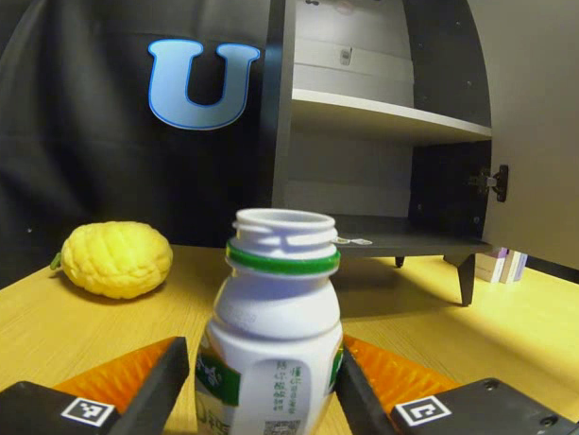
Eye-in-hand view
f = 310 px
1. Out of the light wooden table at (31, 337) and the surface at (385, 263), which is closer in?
The nearer one is the light wooden table at (31, 337).
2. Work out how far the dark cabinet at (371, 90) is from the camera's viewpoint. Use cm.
That's 62.5cm.
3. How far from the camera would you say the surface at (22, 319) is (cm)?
About 25.0cm.
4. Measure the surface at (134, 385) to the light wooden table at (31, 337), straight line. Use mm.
Around 286mm.
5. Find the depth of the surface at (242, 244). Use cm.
It's about 9.5cm away.
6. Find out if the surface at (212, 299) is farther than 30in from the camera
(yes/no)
No.
